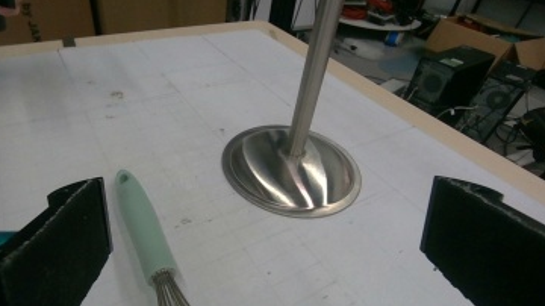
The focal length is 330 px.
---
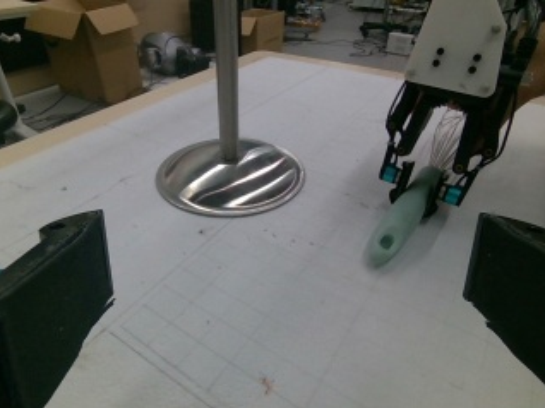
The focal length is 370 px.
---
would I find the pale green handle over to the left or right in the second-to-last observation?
Left
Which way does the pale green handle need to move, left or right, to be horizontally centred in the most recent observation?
Left
